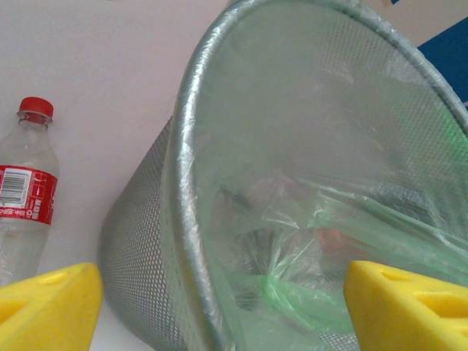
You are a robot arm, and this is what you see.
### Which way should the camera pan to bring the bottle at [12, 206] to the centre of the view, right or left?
left

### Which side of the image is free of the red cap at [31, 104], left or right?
right

